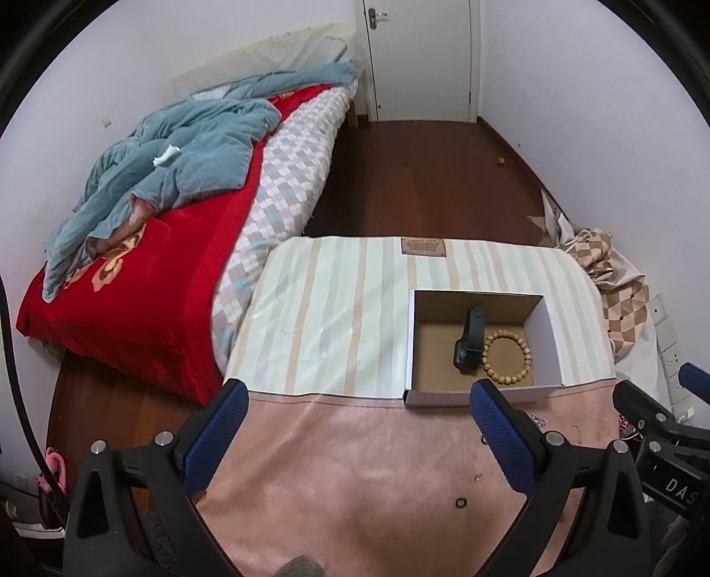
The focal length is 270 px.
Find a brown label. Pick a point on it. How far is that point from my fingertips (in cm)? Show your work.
Where the fingertips would meet: pixel (356, 372), depth ~ 13.1 cm
Brown label: pixel (420, 247), depth ~ 44.7 cm
Ahead = object depth - fingertip depth = 44.7 - 13.1 = 31.6 cm
Right of the fingertips ~ 10.7 cm
Down from the fingertips ~ -12.6 cm
Distance = sqrt(ahead**2 + right**2 + down**2) = sqrt(31.6**2 + 10.7**2 + (-12.6)**2) = 35.7 cm
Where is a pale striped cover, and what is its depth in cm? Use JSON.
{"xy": [324, 325], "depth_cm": 38.3}
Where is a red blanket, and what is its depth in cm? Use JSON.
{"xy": [136, 311], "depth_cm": 38.3}
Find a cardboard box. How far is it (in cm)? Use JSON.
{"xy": [437, 313], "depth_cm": 34.6}
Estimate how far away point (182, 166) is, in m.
0.533
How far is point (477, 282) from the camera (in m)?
0.396
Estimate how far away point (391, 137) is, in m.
1.728
